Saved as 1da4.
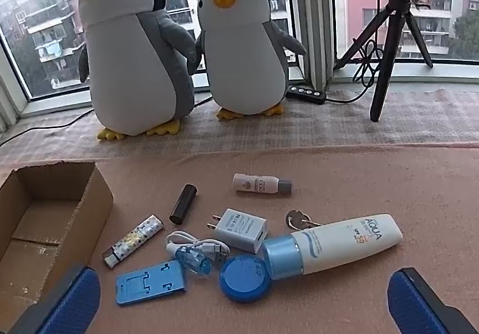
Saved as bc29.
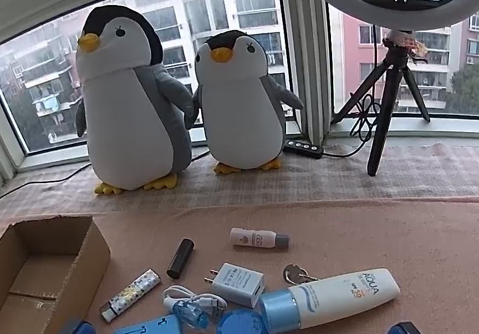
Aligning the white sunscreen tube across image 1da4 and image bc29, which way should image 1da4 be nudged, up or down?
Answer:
down
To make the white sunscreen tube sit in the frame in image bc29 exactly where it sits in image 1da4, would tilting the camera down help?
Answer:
yes
